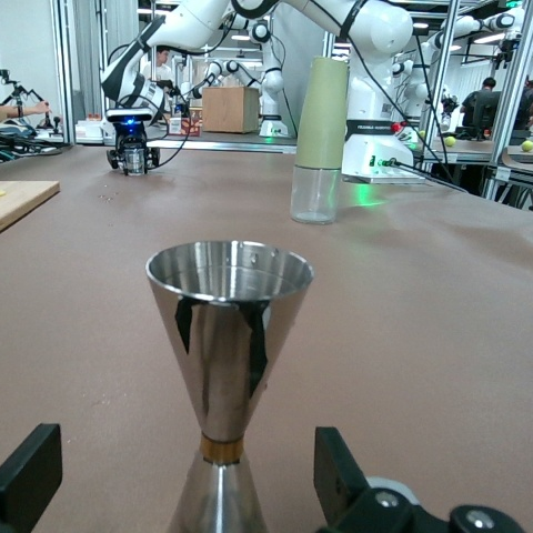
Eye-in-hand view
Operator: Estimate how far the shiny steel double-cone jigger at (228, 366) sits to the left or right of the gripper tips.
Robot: right 1.3 centimetres
